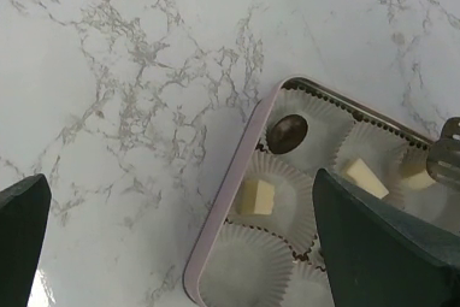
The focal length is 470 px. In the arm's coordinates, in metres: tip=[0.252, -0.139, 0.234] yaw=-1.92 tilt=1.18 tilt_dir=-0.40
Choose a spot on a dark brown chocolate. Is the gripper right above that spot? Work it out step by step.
Dark brown chocolate: pixel (288, 134)
Going straight down, the gripper lands at: (144, 237)
Gap right in the image ≈ 0.111 m
Gap up in the image ≈ 0.078 m
Image right, in the arm's axes = (cos(yaw), sin(yaw)) = (cos(-1.92), sin(-1.92)) = (-0.342, -0.940)
Image up, in the arm's axes = (-sin(yaw), cos(yaw)) = (0.940, -0.342)
Move = gap right × image right + gap up × image up = 0.111 × (-0.342, -0.940) + 0.078 × (0.940, -0.342) = (0.035, -0.131) m
Goal = tip + move = (0.252, -0.139) + (0.035, -0.131) = (0.287, -0.270) m
Distance to move = √(0.035² + (-0.131)²) = 0.136 m
Lined up (within 0.02 m)? 0.136 ≥ 0.02, so no
